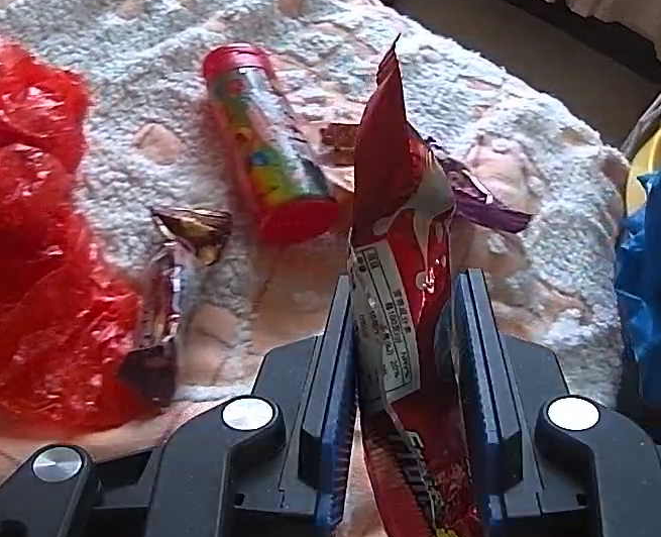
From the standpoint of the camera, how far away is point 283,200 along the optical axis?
22.4cm

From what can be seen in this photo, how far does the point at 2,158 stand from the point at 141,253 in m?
0.063

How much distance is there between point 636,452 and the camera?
0.070 meters

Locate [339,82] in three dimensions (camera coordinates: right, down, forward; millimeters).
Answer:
(4, -96, 311)

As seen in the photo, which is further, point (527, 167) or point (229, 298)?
point (527, 167)

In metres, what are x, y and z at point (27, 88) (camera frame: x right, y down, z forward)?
(-0.111, -0.059, 0.199)

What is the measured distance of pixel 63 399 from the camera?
0.175 meters

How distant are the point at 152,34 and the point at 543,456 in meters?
0.279

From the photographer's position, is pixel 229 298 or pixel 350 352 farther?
pixel 229 298

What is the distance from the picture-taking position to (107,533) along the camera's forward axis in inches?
2.94

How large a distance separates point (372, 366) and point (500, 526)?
0.041 metres

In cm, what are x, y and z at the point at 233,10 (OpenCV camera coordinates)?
(-5.4, -13.4, 30.5)

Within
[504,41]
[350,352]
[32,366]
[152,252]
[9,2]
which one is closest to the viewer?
[350,352]

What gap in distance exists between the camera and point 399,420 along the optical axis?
0.104 metres

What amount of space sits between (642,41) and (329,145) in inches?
53.30

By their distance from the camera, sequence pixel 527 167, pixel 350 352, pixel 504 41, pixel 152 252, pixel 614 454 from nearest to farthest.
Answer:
pixel 614 454, pixel 350 352, pixel 152 252, pixel 527 167, pixel 504 41

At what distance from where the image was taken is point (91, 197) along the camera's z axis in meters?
0.230

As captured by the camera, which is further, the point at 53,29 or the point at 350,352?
the point at 53,29

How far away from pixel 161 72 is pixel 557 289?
0.212m

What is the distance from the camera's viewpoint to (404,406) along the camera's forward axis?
0.342 ft

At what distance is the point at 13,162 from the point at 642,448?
190mm

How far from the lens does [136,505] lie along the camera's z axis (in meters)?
0.075

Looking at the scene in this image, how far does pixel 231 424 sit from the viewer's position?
0.084 metres
